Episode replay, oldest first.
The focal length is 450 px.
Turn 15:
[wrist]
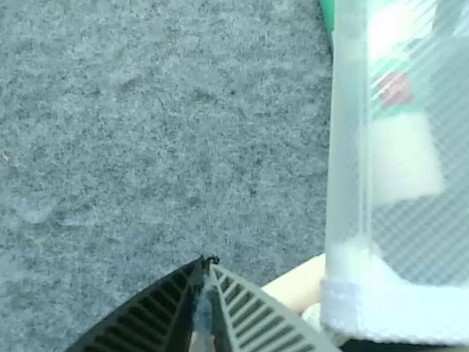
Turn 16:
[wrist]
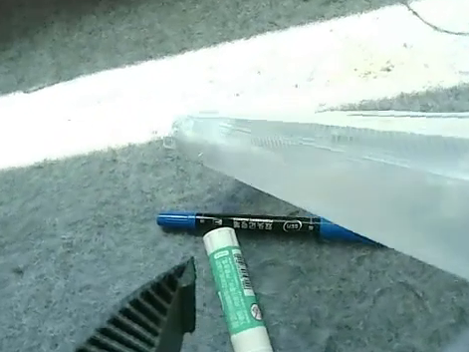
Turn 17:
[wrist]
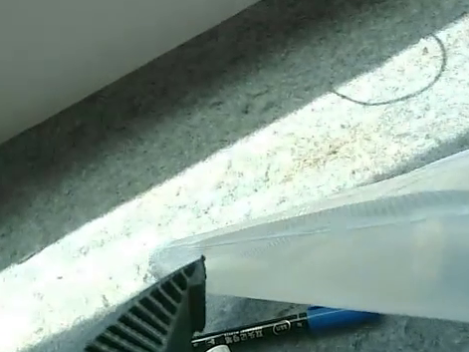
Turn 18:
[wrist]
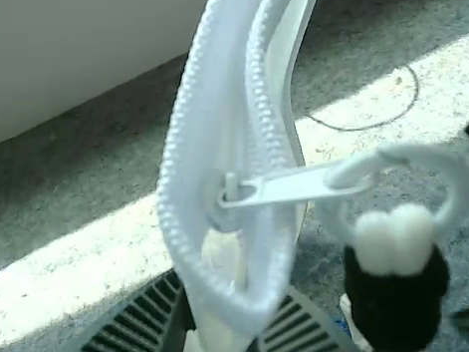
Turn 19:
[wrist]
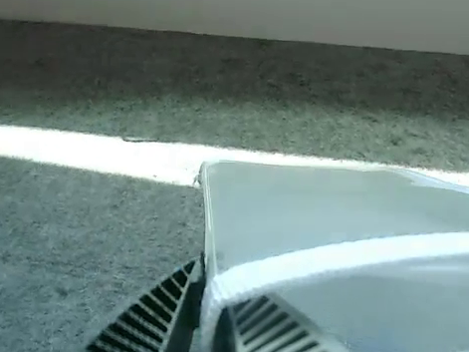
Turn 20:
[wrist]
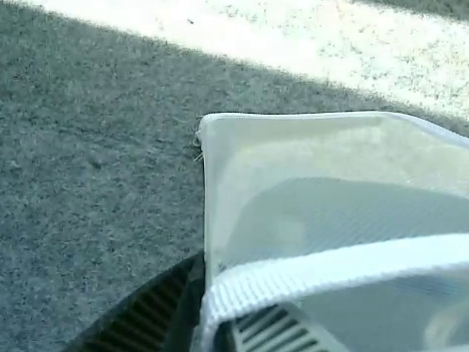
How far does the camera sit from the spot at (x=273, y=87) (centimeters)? 30.1
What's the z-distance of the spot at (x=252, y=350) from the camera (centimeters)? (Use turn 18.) 9.6
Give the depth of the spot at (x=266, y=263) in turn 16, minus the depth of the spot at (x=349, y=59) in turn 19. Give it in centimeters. -21.8
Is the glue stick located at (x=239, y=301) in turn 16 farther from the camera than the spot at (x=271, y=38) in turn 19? Nope
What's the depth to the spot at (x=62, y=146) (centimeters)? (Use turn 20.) 29.2
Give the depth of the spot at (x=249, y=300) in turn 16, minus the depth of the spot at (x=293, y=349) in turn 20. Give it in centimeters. 15.9
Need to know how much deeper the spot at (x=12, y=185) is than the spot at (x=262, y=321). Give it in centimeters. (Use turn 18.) 33.1
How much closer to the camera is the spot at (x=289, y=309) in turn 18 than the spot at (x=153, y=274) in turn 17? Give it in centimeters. 21.8
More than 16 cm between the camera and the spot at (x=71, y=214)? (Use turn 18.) Yep
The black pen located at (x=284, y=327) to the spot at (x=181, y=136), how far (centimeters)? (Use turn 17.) 20.3
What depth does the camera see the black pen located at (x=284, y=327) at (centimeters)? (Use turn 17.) 27.0
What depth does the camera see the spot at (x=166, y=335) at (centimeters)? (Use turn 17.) 9.7
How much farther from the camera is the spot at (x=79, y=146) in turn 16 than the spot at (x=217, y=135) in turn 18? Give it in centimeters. 22.0
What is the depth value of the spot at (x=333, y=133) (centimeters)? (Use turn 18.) 36.3
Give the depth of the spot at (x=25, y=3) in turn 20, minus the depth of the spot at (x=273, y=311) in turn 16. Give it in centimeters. 6.0
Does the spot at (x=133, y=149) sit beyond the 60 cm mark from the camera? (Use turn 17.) Nope
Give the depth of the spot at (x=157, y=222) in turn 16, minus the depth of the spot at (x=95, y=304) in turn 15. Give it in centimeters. 14.5
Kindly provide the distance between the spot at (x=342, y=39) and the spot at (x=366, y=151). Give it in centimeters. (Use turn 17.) 13.5
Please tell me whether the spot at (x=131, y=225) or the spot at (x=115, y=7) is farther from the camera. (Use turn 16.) spot at (x=115, y=7)
